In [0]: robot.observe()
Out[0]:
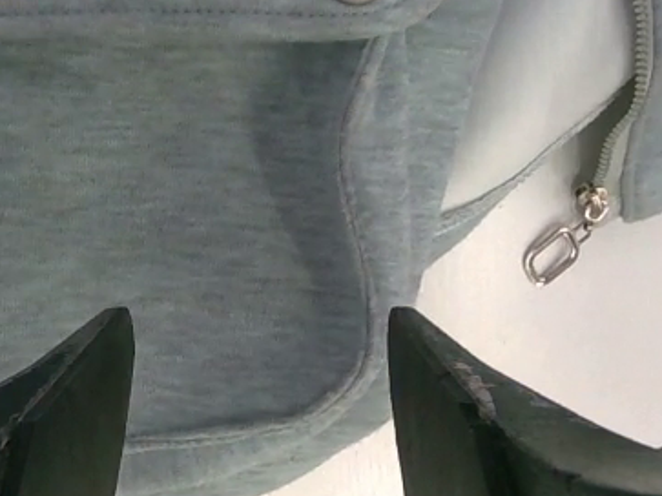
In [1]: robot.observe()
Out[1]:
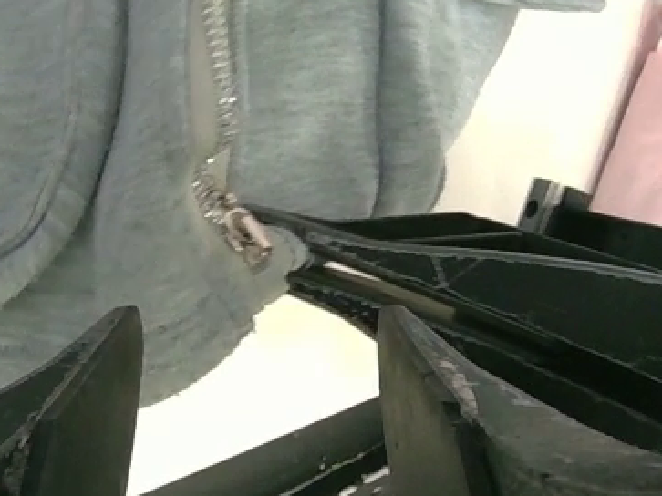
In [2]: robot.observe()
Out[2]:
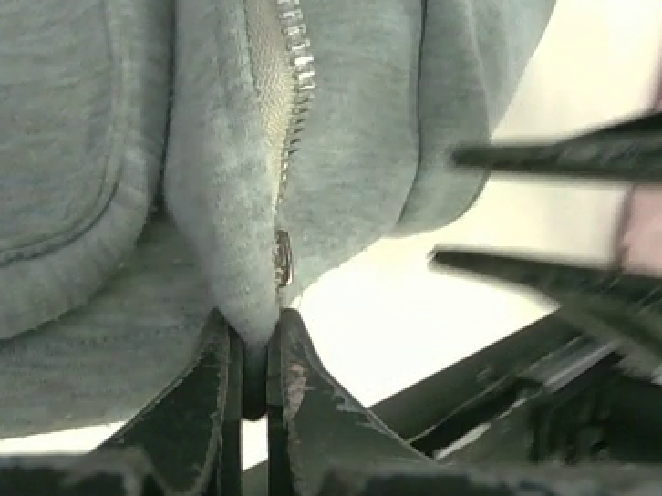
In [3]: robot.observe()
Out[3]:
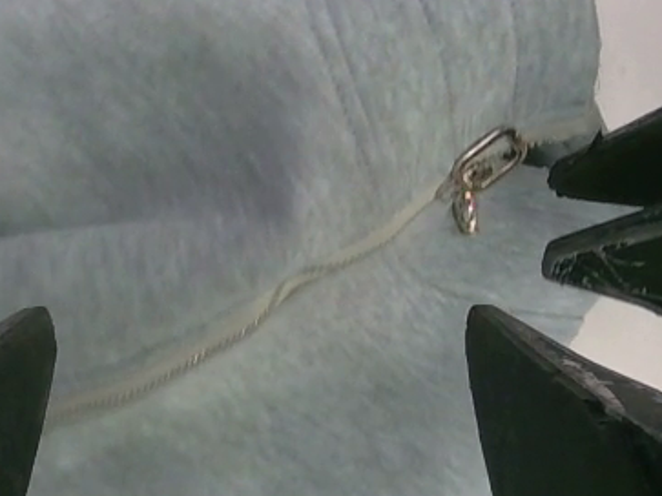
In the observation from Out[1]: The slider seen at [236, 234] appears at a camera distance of 186 mm.
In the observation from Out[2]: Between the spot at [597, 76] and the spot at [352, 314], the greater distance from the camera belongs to the spot at [597, 76].
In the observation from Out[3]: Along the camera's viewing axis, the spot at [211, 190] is 221 mm out.
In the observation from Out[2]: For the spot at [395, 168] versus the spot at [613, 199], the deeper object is the spot at [613, 199].
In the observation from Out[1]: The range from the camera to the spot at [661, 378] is 144 mm.
